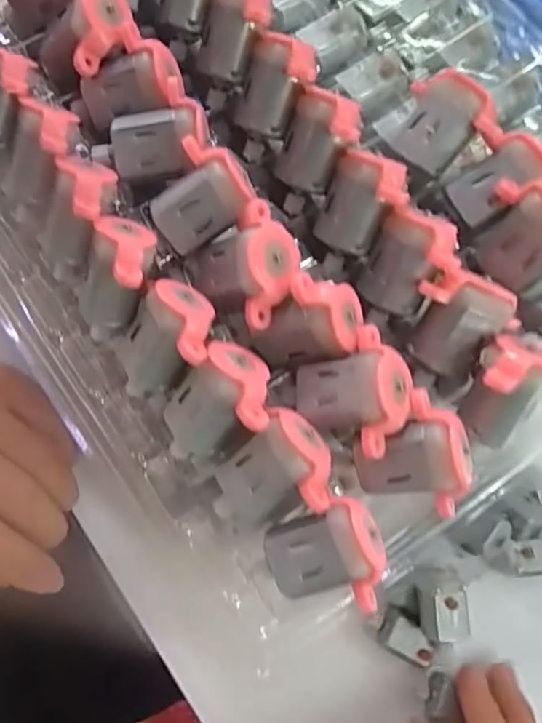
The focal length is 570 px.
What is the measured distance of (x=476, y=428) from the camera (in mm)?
166

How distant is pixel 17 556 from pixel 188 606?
0.097 m

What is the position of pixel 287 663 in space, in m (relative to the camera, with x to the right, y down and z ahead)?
(0.003, 0.141, 0.267)

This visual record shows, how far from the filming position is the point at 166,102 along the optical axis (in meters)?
0.161

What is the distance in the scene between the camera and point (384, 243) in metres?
0.168

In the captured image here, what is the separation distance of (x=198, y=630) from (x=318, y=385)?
17.0cm

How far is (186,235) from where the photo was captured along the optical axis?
0.523 ft

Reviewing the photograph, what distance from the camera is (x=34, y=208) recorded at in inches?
6.32

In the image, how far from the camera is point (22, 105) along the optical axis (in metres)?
0.152

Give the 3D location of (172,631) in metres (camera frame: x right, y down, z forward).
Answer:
(-0.051, 0.129, 0.265)

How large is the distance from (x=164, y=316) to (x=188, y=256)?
3.0 centimetres

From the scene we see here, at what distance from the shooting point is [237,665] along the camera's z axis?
0.265m

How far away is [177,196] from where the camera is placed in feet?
0.511

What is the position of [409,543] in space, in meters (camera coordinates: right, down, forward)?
(0.034, 0.049, 0.159)

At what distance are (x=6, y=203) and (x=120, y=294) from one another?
0.051 m

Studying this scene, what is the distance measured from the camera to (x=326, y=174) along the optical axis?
17.1 cm

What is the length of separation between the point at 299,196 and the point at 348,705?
0.745ft
